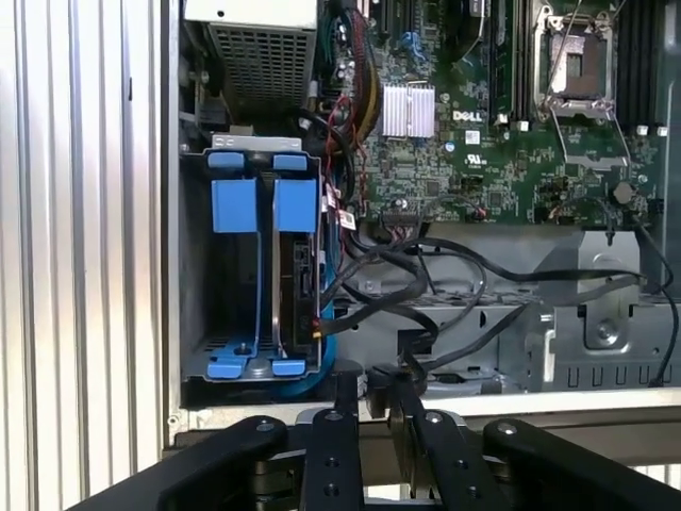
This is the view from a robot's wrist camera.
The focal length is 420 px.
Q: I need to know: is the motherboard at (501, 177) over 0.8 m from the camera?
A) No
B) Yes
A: A)
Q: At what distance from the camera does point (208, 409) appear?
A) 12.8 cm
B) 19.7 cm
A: B)
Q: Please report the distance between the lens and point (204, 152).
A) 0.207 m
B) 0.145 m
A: A)
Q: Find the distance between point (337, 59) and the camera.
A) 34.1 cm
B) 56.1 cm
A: A)
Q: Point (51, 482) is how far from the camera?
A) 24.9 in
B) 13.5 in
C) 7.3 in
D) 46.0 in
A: B)
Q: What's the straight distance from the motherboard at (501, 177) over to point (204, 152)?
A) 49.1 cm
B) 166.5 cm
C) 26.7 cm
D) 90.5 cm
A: C)
